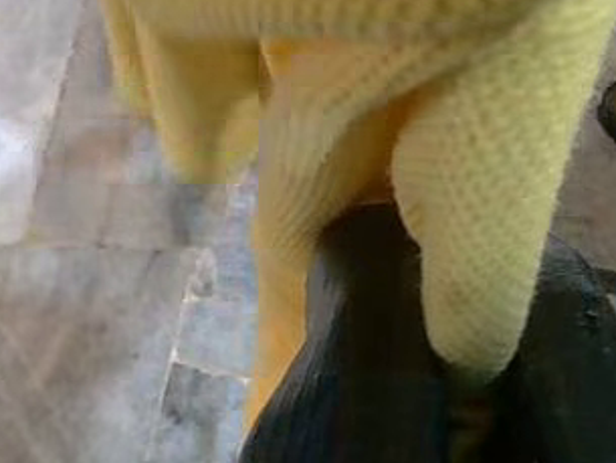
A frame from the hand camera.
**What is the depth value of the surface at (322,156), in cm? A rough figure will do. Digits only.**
7

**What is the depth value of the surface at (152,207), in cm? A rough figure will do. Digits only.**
81

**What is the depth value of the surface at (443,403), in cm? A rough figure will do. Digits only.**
6

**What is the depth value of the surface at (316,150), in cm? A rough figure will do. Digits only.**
7

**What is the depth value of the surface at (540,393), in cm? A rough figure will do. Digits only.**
6

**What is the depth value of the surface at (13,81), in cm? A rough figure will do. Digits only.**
83

